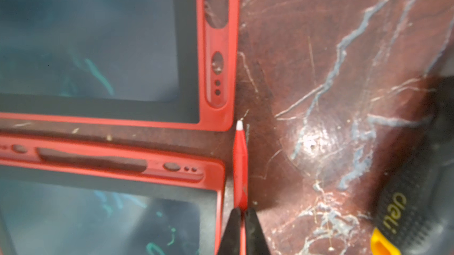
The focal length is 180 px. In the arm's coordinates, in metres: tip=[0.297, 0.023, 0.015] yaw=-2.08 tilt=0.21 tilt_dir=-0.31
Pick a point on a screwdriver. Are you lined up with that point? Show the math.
Screwdriver: at (426, 200)
Spot straight below the gripper: (243, 217)
Offset right in the image ≈ 0.073 m
Offset up in the image ≈ 0.026 m
Image right, in the arm's axes = (cos(yaw), sin(yaw)) = (cos(-2.08), sin(-2.08)) = (-0.487, -0.873)
Image up, in the arm's axes = (-sin(yaw), cos(yaw)) = (0.873, -0.487)
Move = offset right × image right + offset up × image up = 0.073 × (-0.487, -0.873) + 0.026 × (0.873, -0.487) = (-0.013, -0.076) m
New position = tip + move = (0.297, 0.023) + (-0.013, -0.076) = (0.284, -0.053) m
Distance to move = √((-0.013)² + (-0.076)²) = 0.077 m
Lined up (within 0.02 m)? 0.077 ≥ 0.02, so no
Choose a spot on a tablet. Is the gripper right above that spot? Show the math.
Tablet: at (107, 46)
Spot straight below the gripper: (243, 217)
Offset right in the image ≈ -0.057 m
Offset up in the image ≈ 0.080 m
Image right, in the arm's axes = (cos(yaw), sin(yaw)) = (cos(-2.08), sin(-2.08)) = (-0.487, -0.873)
Image up, in the arm's axes = (-sin(yaw), cos(yaw)) = (0.873, -0.487)
Move = offset right × image right + offset up × image up = -0.057 × (-0.487, -0.873) + 0.080 × (0.873, -0.487) = (0.098, 0.011) m
New position = tip + move = (0.297, 0.023) + (0.098, 0.011) = (0.395, 0.034) m
Distance to move = √(0.098² + 0.011²) = 0.099 m
Lined up (within 0.02 m)? 0.099 ≥ 0.02, so no
